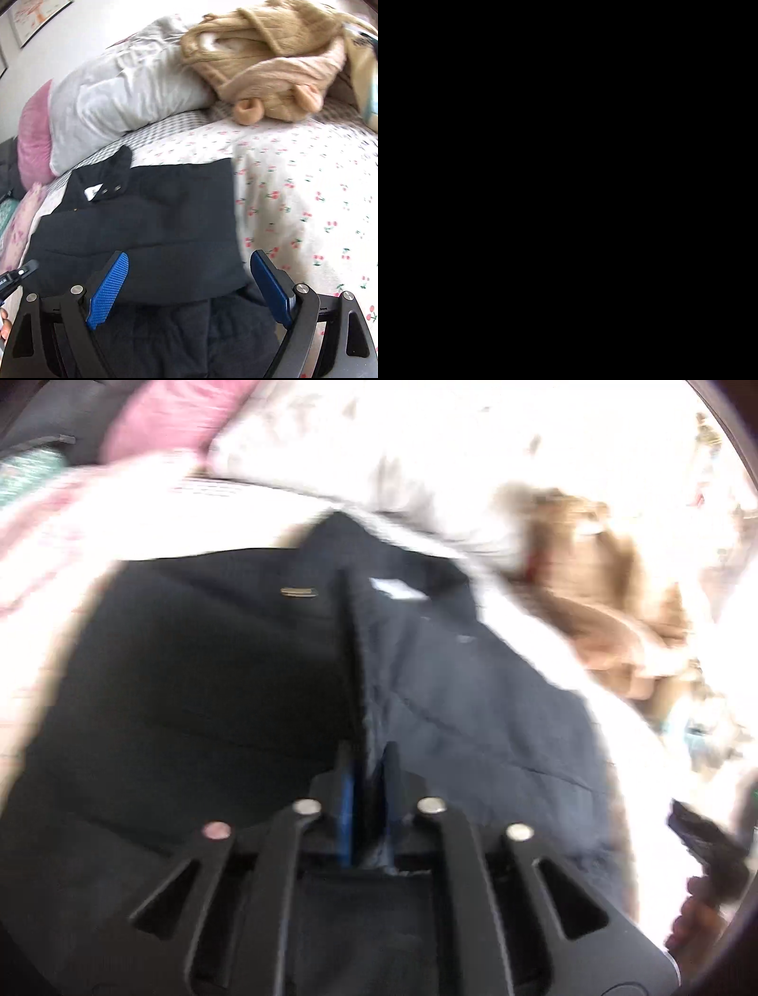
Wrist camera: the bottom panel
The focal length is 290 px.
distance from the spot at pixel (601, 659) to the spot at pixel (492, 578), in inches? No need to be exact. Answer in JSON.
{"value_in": 12}

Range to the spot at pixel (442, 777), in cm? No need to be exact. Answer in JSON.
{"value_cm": 19}

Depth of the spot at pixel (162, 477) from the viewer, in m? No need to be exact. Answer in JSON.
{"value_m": 0.26}

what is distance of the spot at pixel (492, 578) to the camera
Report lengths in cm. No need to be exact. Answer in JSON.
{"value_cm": 59}

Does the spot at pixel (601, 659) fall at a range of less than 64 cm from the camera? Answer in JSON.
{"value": true}

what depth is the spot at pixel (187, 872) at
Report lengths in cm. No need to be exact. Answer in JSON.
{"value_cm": 5}

